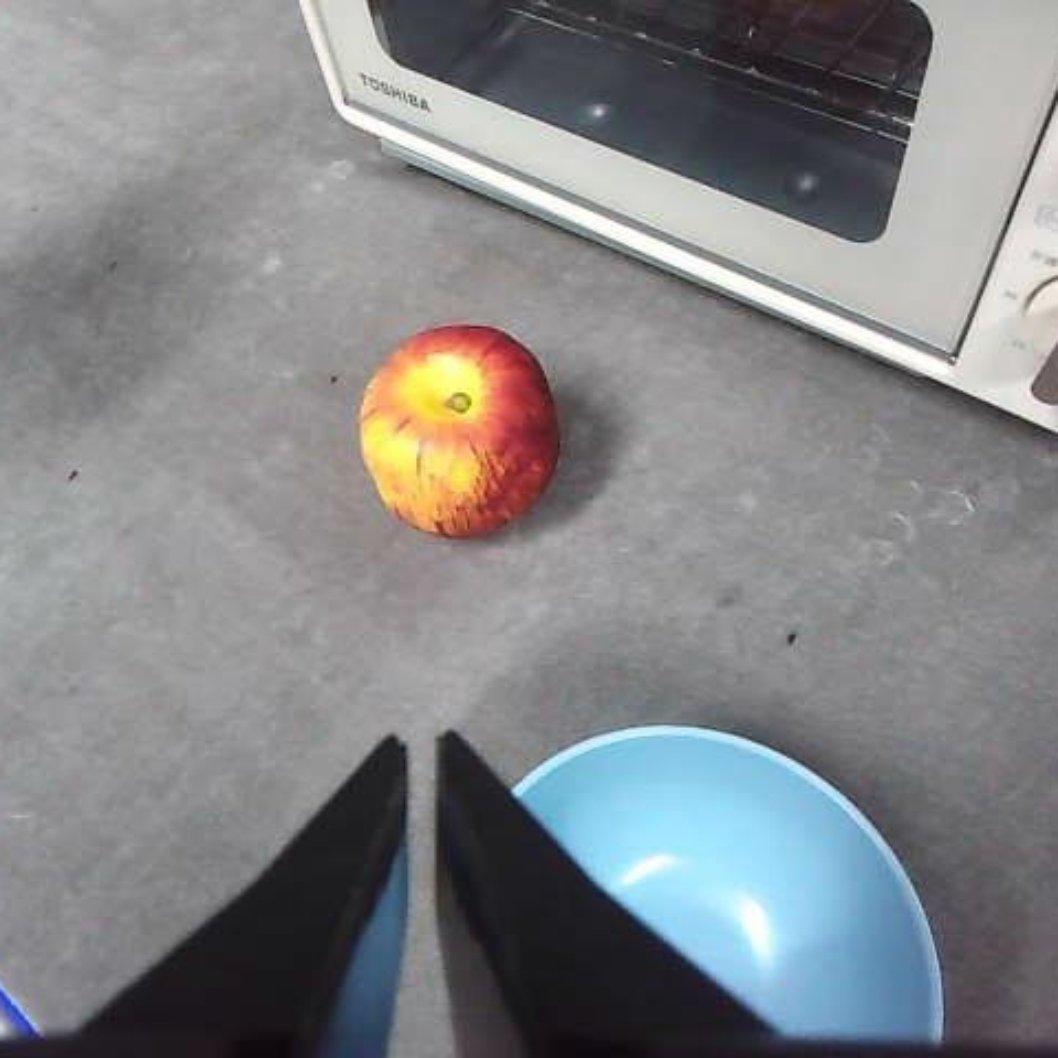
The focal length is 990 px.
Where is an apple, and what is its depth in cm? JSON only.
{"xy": [459, 430], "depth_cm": 33.7}
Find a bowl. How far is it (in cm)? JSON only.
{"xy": [730, 882], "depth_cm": 30.4}
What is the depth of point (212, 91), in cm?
54.7
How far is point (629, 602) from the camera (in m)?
0.360
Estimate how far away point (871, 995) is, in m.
0.263
